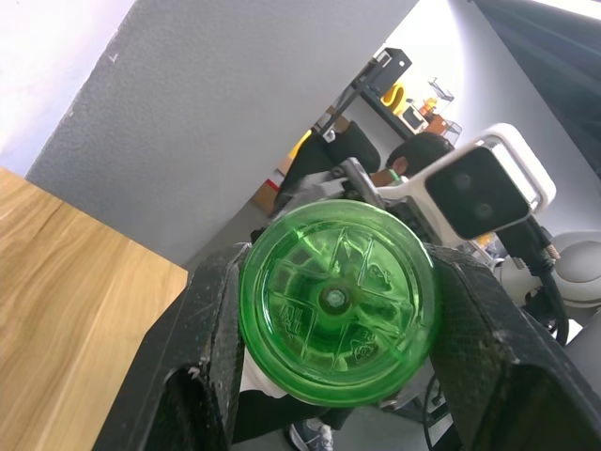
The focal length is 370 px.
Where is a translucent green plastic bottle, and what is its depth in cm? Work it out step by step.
Location: (339, 309)
Endpoints: (339, 200), (339, 406)
Apparent size = 406 - 200 = 206 px
Physical size ≈ 4.5 cm
Depth = focal length · physical size / apparent size = 370 · 4.5 / 206 = 8.1 cm
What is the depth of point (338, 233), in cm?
8.8
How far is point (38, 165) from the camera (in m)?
0.70
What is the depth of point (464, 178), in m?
0.18
